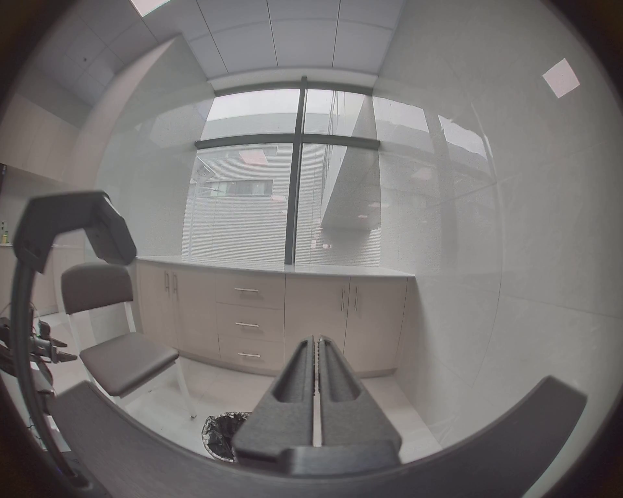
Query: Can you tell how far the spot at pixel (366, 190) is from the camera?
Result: 1.46 m
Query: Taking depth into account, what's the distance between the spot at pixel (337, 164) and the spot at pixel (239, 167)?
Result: 0.97 m
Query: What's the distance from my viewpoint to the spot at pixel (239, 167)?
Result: 1.51 m
